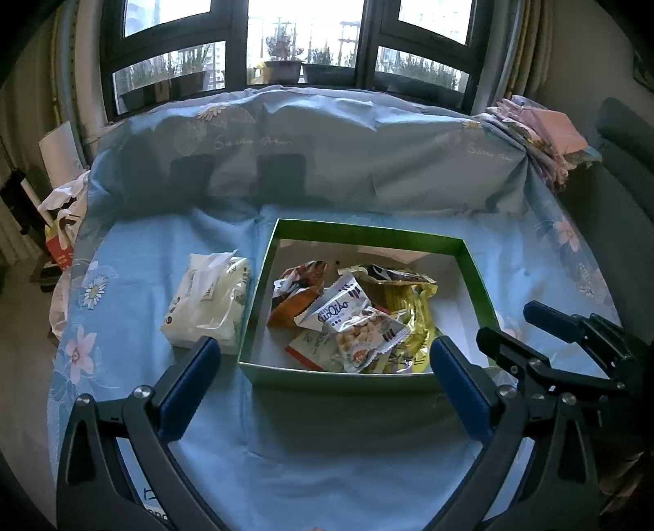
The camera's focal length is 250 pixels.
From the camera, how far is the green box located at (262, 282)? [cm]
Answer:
about 26.7cm
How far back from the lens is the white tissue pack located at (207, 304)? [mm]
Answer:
about 241mm
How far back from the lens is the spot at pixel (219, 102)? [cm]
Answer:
about 41.9cm
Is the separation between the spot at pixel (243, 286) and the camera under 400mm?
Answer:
yes
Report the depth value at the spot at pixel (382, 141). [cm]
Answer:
about 46.6cm
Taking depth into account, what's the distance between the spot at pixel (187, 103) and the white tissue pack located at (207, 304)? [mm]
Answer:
about 519mm
